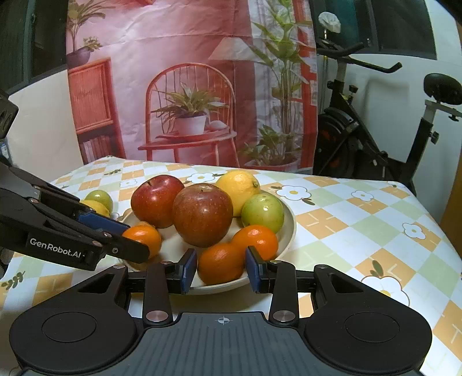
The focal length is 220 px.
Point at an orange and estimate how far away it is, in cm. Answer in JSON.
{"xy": [220, 264], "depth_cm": 13.4}
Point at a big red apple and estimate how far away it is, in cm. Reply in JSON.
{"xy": [202, 208], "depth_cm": 19.0}
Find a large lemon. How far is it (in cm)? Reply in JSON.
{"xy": [239, 184], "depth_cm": 23.5}
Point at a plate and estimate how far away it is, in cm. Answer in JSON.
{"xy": [173, 248], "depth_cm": 22.4}
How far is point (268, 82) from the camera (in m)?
0.922
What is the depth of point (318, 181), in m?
0.364
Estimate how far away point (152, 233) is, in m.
0.196
